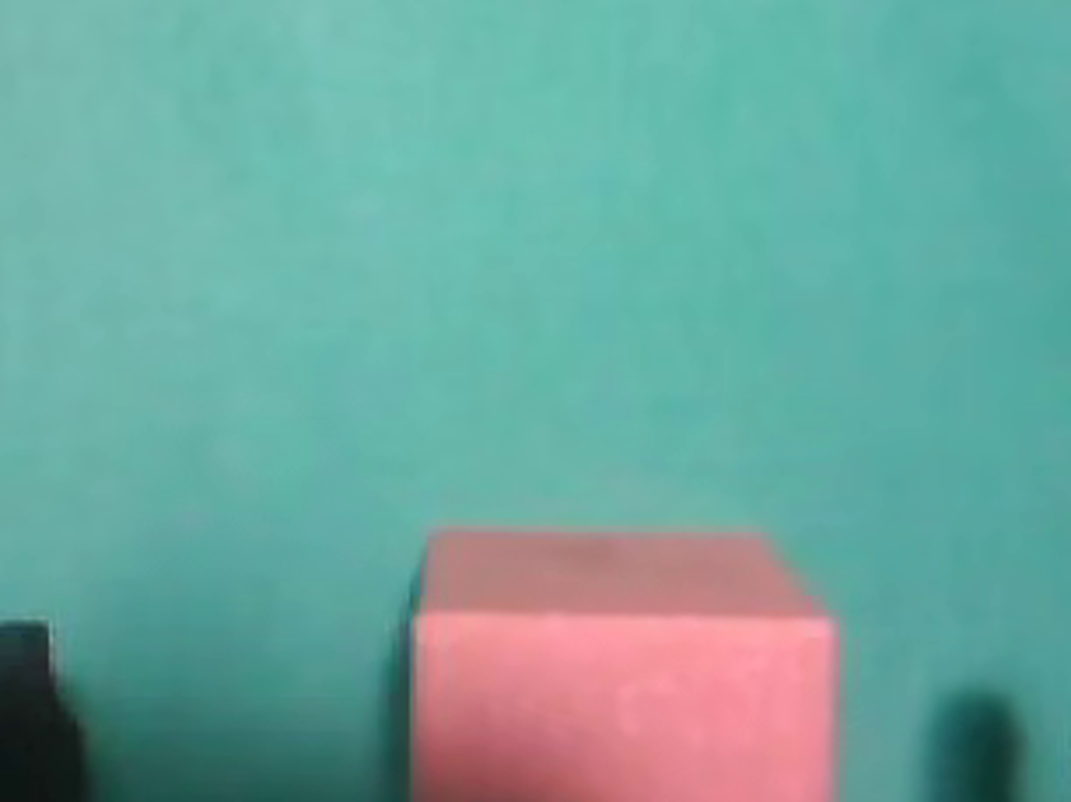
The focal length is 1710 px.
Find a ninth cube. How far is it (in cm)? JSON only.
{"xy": [617, 782], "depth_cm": 12.1}
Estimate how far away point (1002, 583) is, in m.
0.151
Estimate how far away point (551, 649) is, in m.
0.120
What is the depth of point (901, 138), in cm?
15.0
